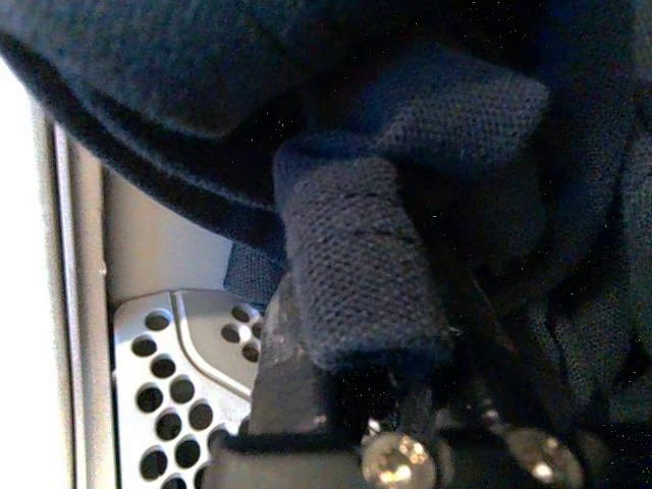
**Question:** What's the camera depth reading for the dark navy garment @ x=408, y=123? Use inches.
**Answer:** around 2 inches

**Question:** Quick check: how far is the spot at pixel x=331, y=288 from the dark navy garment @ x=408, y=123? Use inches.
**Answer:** around 1 inch

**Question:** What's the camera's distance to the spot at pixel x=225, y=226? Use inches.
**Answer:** around 3 inches

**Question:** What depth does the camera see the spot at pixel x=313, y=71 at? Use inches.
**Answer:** around 2 inches

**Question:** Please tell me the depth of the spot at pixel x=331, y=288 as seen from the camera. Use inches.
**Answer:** around 2 inches

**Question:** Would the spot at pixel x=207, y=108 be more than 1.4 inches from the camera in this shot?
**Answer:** yes

